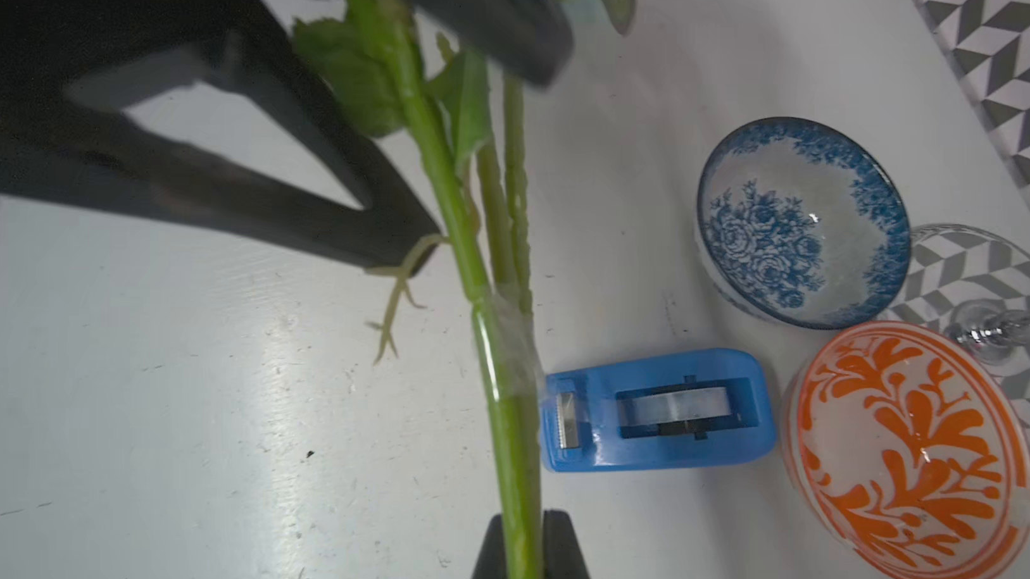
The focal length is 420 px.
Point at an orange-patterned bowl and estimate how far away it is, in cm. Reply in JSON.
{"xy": [906, 457], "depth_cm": 21.9}
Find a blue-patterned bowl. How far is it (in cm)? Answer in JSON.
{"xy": [801, 209], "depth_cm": 26.8}
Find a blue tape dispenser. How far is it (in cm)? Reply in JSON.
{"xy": [666, 412], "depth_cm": 20.7}
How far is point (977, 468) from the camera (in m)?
0.203
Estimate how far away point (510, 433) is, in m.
0.071
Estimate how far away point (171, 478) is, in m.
0.234
